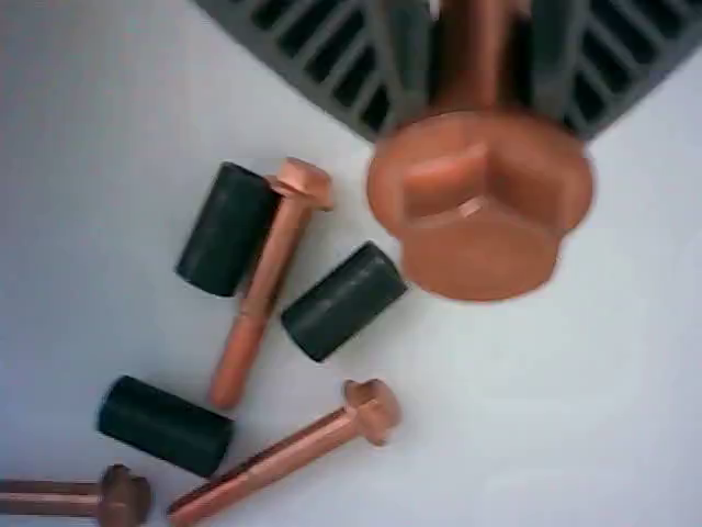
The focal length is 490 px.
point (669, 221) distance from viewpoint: 24.3 cm
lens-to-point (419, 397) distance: 24.4 cm
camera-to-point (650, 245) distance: 24.4 cm
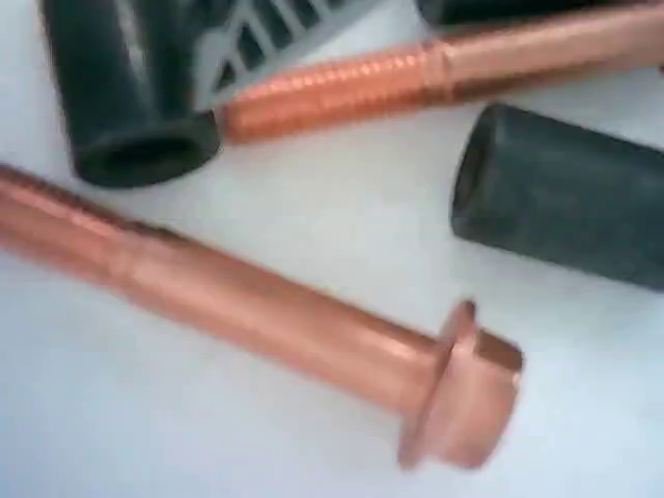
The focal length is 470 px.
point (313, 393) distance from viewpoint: 16.6 cm
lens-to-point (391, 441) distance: 17.3 cm
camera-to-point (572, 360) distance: 16.8 cm
